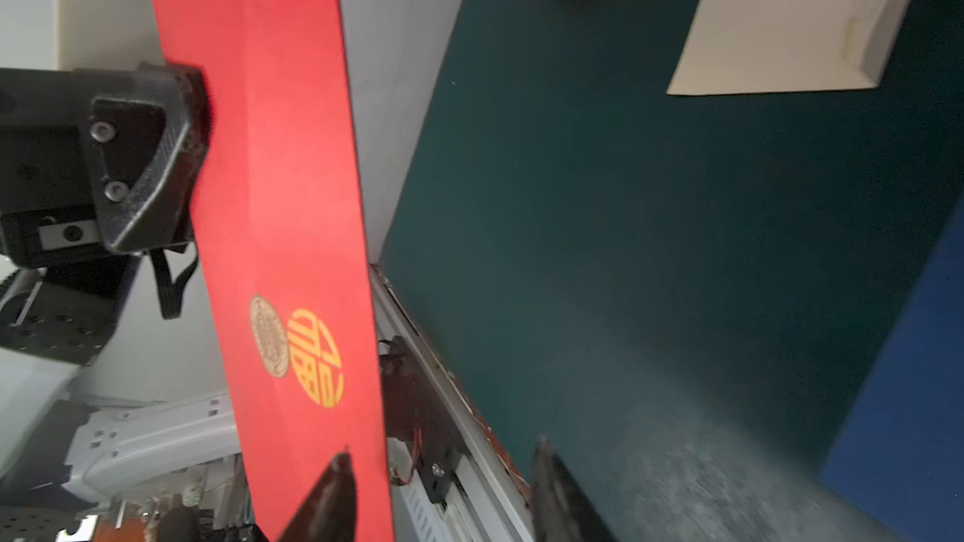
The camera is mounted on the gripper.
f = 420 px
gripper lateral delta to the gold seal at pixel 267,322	0.055 meters to the left.
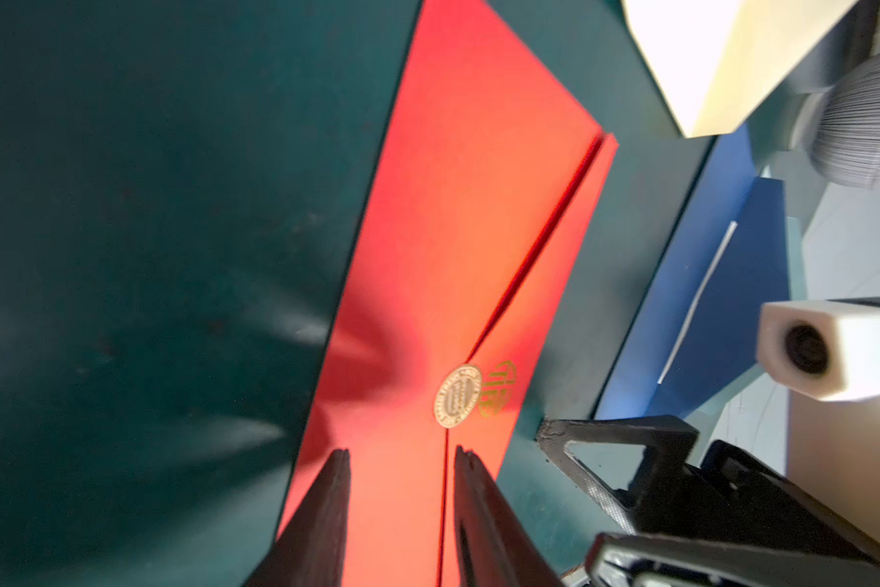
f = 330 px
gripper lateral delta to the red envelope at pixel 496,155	0.030 meters to the right.
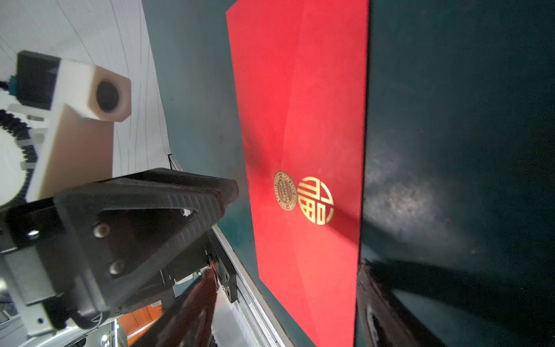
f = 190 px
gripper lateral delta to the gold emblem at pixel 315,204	0.018 meters to the right.
